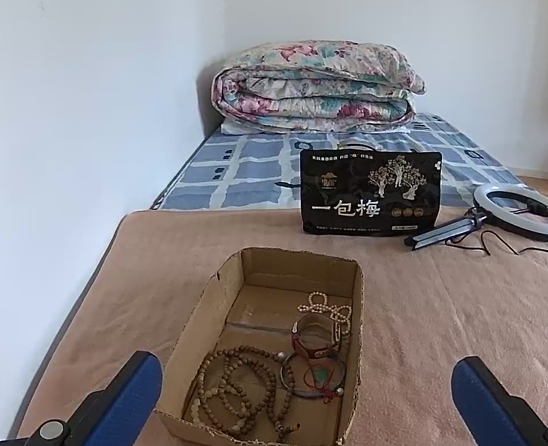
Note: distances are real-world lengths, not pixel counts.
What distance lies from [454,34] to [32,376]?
1.945 meters

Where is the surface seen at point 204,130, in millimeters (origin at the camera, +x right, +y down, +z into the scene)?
(-255, -341, 1244)

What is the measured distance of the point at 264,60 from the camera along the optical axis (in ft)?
3.547

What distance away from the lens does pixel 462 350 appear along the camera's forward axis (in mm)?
362

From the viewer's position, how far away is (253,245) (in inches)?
23.04

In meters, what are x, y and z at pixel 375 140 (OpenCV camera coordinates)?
(0.338, -0.285, 1.132)

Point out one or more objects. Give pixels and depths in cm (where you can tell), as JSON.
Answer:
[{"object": "shallow cardboard box", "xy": [200, 313], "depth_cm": 37.6}, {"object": "pale bead string", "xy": [322, 303]}, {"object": "folded floral quilt", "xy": [317, 88], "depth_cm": 114.8}, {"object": "red cord", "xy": [317, 373]}, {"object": "black printed bag", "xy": [371, 194], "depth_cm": 56.2}, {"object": "brown band", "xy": [315, 339]}]

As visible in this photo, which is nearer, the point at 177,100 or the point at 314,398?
the point at 314,398

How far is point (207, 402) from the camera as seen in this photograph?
0.324 metres

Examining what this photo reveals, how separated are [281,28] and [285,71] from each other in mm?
544

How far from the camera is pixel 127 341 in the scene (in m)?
0.404

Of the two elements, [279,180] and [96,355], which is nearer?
[96,355]

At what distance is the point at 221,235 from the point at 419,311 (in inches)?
13.88

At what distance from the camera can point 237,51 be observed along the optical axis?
1527mm

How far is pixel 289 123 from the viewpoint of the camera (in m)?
1.197

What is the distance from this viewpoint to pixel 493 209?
62.2 centimetres

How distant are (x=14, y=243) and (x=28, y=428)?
22.3 cm

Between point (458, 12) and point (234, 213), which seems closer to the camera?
point (234, 213)
